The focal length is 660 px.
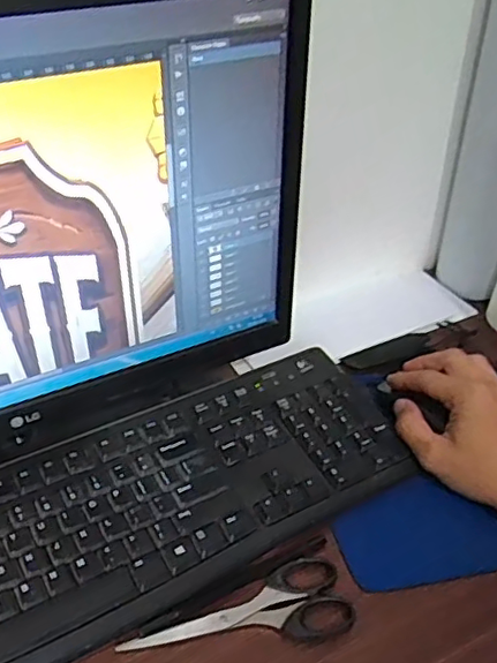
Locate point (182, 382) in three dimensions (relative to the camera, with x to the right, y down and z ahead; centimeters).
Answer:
(-6.0, 4.6, 59.3)

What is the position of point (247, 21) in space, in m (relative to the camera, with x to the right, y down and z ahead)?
(-0.001, -0.177, 0.394)

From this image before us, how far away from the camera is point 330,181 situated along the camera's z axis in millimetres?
789

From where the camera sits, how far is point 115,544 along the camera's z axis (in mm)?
444

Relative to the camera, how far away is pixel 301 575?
0.453m

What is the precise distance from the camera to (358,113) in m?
0.753

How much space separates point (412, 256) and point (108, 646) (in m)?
0.531

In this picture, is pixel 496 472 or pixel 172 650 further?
pixel 496 472

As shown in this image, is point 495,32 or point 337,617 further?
point 495,32

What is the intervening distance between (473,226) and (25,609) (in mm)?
556

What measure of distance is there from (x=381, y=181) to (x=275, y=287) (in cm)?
29.2

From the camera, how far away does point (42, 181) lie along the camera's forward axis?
1.234 ft

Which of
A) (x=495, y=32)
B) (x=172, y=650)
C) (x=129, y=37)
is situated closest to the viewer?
(x=129, y=37)

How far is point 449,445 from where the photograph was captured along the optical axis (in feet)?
1.657

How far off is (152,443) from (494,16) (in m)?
0.455

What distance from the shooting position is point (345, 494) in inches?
19.65

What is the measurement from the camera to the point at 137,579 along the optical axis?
0.429 metres

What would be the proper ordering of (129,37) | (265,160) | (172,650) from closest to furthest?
1. (129,37)
2. (172,650)
3. (265,160)

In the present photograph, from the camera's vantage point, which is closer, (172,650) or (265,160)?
(172,650)

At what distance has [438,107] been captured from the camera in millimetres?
667

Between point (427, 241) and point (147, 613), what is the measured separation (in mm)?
510

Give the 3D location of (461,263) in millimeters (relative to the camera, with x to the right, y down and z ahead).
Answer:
(229, -72, 732)

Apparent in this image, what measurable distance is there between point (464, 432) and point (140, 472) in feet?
0.803
